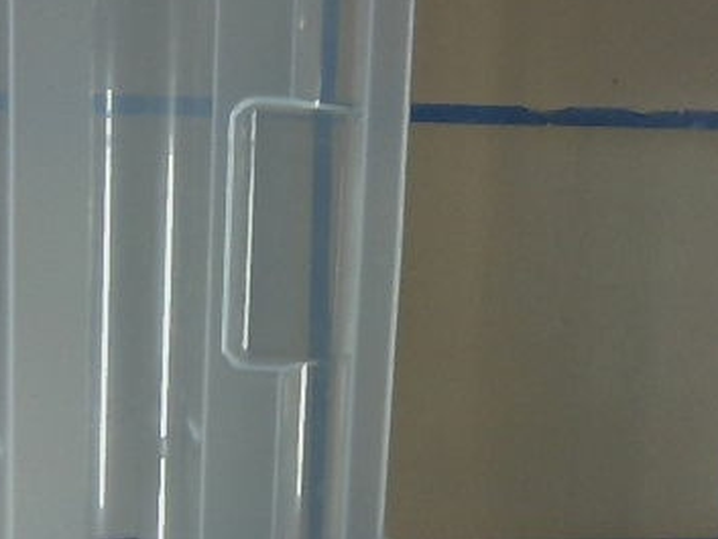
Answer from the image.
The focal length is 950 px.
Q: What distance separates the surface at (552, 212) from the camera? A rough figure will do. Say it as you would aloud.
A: Forty-nine centimetres
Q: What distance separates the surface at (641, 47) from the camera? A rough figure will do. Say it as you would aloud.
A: Forty-eight centimetres
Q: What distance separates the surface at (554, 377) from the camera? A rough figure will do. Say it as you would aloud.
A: Fifty-one centimetres
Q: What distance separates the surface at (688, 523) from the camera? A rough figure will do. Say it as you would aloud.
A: Fifty-four centimetres
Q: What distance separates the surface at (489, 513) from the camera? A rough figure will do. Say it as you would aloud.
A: Fifty-three centimetres
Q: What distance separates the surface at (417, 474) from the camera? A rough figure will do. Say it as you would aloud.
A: Fifty-two centimetres
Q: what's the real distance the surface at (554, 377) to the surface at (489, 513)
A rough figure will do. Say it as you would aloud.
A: Eight centimetres
